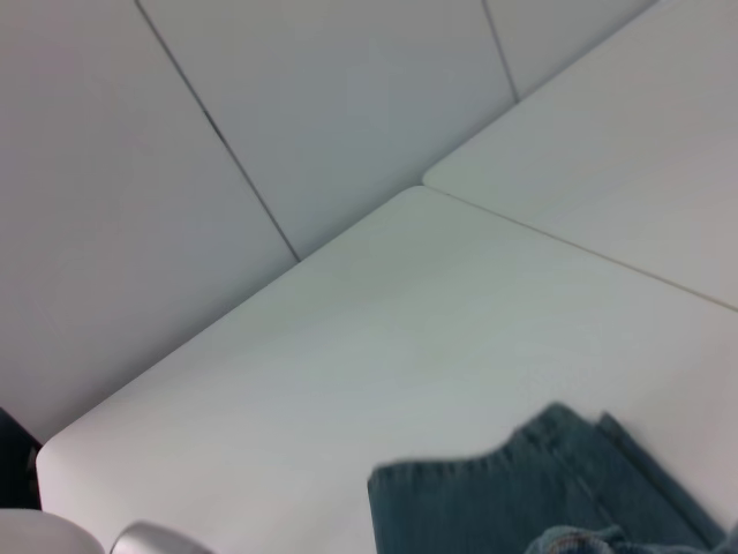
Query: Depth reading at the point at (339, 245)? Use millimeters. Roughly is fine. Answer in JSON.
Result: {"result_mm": 918}
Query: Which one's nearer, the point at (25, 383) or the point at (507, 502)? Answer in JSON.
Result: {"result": "point at (507, 502)"}
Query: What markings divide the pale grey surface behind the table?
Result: Thin, dark straight lines
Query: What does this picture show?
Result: A dark blue-green piece of fabric, possibly clothing, lies on a white tabletop beside pale grey panels.
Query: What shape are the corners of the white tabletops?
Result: Rounded
